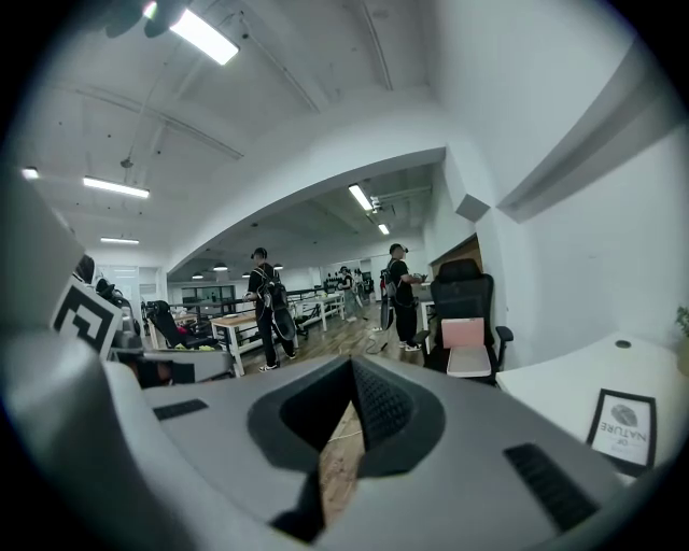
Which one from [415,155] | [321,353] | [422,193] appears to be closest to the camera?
[415,155]

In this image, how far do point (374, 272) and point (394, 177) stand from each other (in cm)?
298.9

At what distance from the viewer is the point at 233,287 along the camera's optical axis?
191.57 inches

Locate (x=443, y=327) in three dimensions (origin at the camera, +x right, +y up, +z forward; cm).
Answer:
(73.9, -42.1, 114.6)

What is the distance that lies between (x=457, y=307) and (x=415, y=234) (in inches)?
169.24

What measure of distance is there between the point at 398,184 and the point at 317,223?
2.771 meters

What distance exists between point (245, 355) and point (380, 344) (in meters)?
2.395

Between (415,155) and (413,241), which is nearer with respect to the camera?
(415,155)

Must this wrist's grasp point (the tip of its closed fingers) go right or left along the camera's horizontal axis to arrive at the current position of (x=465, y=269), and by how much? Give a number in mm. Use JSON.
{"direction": "right", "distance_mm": 956}

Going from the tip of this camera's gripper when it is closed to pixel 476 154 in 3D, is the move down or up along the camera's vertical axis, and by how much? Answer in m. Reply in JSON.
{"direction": "up", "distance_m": 0.987}

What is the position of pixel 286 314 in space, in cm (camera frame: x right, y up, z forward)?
(-78.9, -51.1, 194.3)

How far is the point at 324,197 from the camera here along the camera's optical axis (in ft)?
12.329

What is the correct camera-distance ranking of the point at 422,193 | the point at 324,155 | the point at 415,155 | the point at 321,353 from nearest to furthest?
the point at 415,155
the point at 324,155
the point at 321,353
the point at 422,193

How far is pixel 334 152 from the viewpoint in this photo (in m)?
1.460

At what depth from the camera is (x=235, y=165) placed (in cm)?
216.1

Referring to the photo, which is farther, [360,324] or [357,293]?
[357,293]

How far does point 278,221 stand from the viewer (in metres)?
4.320

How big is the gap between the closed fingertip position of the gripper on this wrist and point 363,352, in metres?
2.489

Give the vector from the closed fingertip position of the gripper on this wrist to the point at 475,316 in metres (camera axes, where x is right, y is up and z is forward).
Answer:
(0.984, -0.278, 0.949)

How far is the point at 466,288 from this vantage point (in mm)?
1132

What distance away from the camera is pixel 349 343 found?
2.751m

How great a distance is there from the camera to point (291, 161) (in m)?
1.683

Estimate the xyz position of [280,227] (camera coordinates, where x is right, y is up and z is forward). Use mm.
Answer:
(-2136, 1454, 4703)

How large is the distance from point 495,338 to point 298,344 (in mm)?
2983

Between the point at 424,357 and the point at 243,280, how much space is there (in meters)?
5.592

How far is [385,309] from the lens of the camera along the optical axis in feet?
7.326
